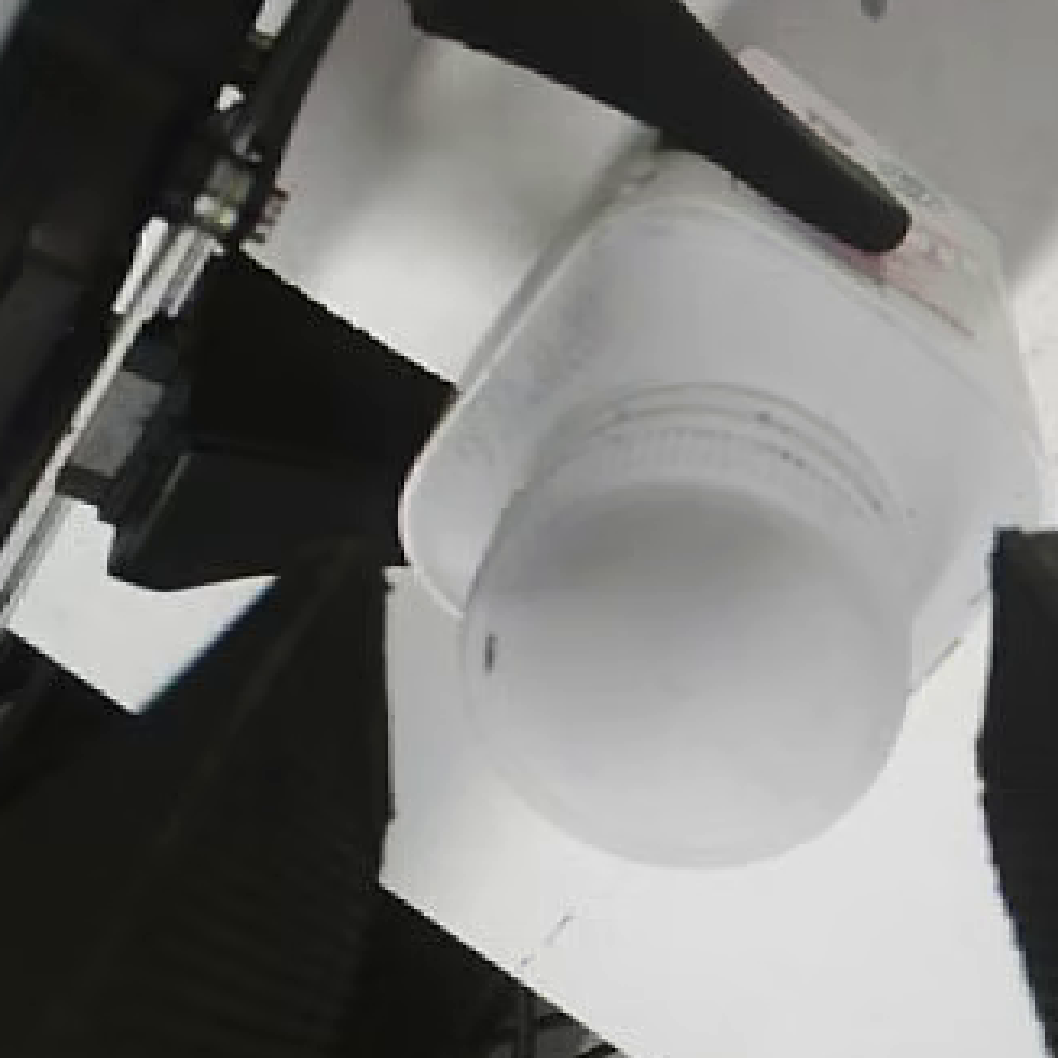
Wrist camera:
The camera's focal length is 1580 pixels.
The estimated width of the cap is 3.7 cm.
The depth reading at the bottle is 15.2 cm.
